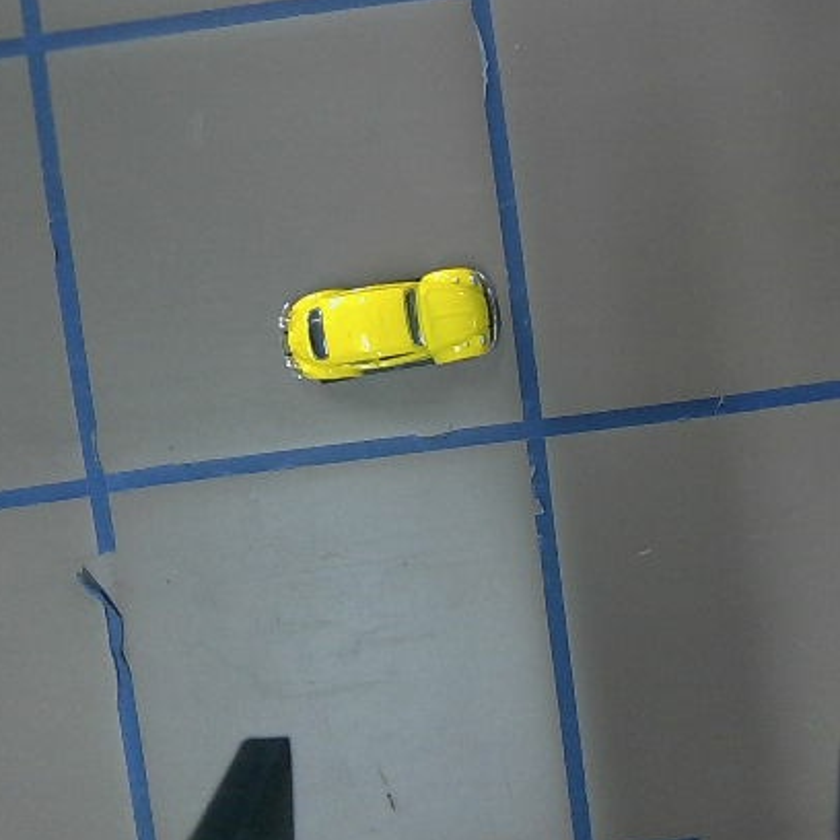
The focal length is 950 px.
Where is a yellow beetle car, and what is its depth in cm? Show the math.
Pixel: (435, 318)
Edges: (285, 345), (497, 306)
Size in pixels = sqrt((497 - 285)**2 + (345 - 306)**2) = 216 px
True size ~ 11.2 cm
Depth = focal length * true size / size in pixels = 950 * 11.2 / 216 = 49.3 cm
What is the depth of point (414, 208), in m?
0.512
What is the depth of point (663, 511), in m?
0.517
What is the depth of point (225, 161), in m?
0.512
